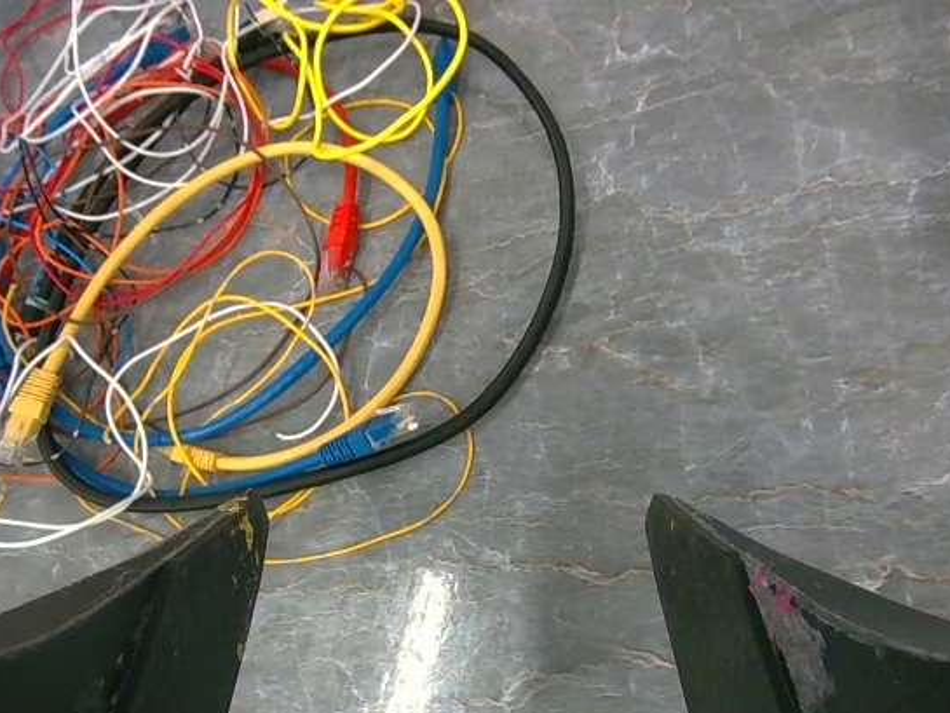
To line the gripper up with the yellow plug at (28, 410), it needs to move 19 cm left.
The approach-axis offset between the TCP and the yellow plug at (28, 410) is 12 cm.
